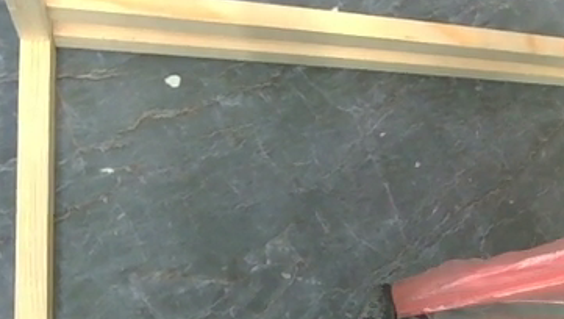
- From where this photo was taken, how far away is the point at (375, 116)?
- Looks like 376 millimetres.
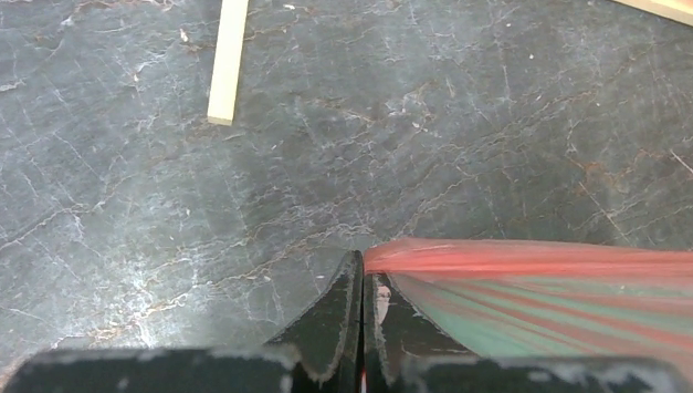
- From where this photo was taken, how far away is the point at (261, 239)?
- Looks like 266 millimetres.
